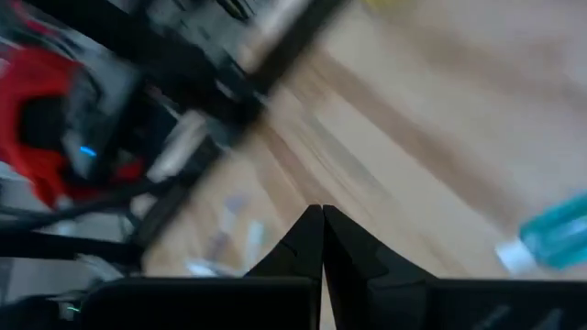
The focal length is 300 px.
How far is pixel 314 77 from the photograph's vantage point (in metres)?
0.46

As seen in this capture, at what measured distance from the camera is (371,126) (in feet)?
1.20

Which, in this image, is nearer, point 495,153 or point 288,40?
point 495,153

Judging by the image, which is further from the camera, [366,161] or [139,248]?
[139,248]

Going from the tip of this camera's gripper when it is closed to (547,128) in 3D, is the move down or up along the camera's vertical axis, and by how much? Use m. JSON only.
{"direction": "up", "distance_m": 0.051}

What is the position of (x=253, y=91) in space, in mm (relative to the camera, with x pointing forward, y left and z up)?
(501, 67, 127)

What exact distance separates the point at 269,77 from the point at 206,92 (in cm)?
10.9

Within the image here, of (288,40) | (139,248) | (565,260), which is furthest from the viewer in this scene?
(139,248)

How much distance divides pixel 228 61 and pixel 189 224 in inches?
12.02

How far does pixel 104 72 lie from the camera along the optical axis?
95.7 cm

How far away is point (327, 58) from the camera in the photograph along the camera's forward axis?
1.474ft

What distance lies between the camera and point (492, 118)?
284 mm

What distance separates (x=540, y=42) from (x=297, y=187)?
30.0 cm

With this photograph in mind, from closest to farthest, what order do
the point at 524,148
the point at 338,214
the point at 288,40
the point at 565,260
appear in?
1. the point at 338,214
2. the point at 565,260
3. the point at 524,148
4. the point at 288,40

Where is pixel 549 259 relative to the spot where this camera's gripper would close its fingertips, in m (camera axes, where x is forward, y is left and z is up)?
(0.119, -0.188, -0.054)

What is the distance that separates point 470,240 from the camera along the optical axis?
0.872 ft

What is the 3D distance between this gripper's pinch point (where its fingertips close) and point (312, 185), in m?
0.29

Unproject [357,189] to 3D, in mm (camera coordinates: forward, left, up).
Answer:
(352, -75, -27)

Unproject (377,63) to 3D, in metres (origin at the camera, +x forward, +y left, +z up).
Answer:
(0.389, -0.110, 0.135)

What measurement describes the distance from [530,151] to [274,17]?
472 mm

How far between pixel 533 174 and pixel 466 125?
0.07 metres

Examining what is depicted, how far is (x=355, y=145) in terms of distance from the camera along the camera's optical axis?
37.3 cm

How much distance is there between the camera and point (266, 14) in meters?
0.59

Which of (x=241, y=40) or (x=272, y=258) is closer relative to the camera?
(x=272, y=258)

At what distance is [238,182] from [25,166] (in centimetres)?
124.3

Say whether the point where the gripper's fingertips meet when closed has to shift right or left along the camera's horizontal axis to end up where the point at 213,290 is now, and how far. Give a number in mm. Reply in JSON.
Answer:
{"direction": "left", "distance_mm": 20}

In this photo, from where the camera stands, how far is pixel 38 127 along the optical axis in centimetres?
124.5
